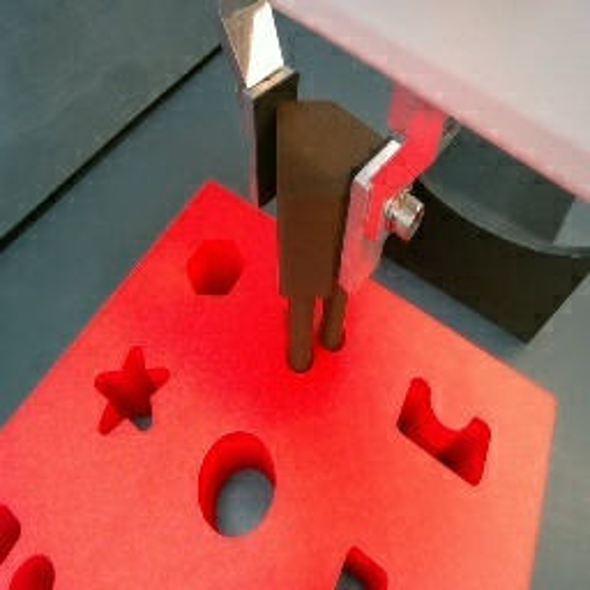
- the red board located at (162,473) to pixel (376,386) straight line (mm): 108
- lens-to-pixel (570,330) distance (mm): 254
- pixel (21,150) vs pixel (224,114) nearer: pixel (21,150)
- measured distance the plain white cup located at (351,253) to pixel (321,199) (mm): No plain white cup visible.
